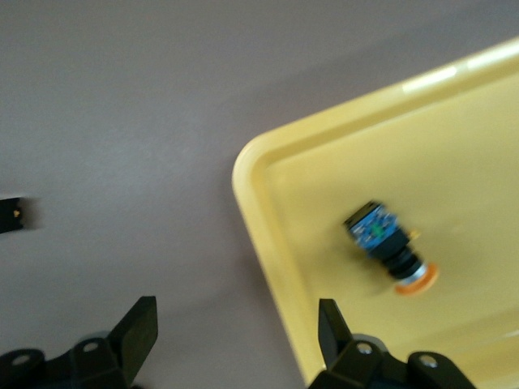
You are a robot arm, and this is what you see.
The TCP, moving up or down in the tool frame to center on the yellow-capped button located at (388, 247), needs to go 1cm up.
In the photo, the yellow-capped button located at (388, 247) is found to the right of the gripper.
The axial distance from the jaws to the yellow-capped button located at (388, 247) is 8cm.
